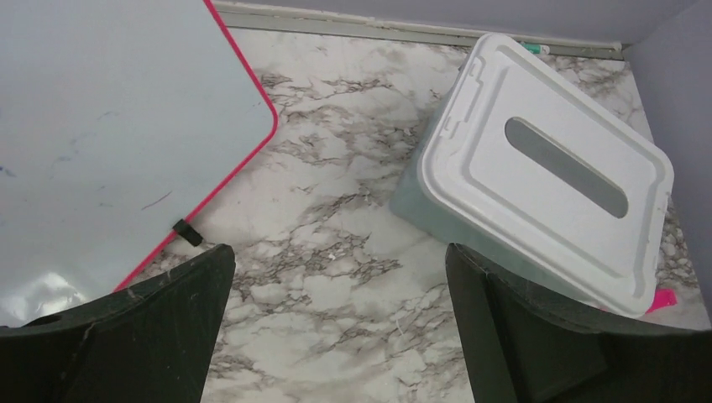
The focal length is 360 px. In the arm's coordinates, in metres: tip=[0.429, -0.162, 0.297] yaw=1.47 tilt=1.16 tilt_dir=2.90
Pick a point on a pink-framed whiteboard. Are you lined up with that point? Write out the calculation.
Pink-framed whiteboard: pixel (110, 134)
Spot straight below the gripper: (273, 286)
Error right in the image ≈ -0.147 m
Error up in the image ≈ 0.112 m
Image right, in the arm's axes = (cos(yaw), sin(yaw)) = (cos(1.47), sin(1.47)) = (0.101, 0.995)
Image up, in the arm's axes = (-sin(yaw), cos(yaw)) = (-0.995, 0.101)
Move = error right · image right + error up · image up = -0.147 · (0.101, 0.995) + 0.112 · (-0.995, 0.101) = (-0.126, -0.135) m
Goal = tip + move = (0.429, -0.162) + (-0.126, -0.135) = (0.303, -0.297) m
Length of the move = √((-0.126)² + (-0.135)²) = 0.185 m
Lined up (within 0.02 m)? 0.185 ≥ 0.02, so no
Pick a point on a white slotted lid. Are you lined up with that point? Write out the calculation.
White slotted lid: pixel (550, 164)
Spot straight below the gripper: (273, 286)
Error right in the image ≈ 0.255 m
Error up in the image ≈ 0.117 m
Image right, in the arm's axes = (cos(yaw), sin(yaw)) = (cos(1.47), sin(1.47)) = (0.101, 0.995)
Image up, in the arm's axes = (-sin(yaw), cos(yaw)) = (-0.995, 0.101)
Move = error right · image right + error up · image up = 0.255 · (0.101, 0.995) + 0.117 · (-0.995, 0.101) = (-0.091, 0.266) m
Goal = tip + move = (0.429, -0.162) + (-0.091, 0.266) = (0.338, 0.104) m
Length of the move = √((-0.091)² + 0.266²) = 0.281 m
Lined up (within 0.02 m)? 0.281 ≥ 0.02, so no
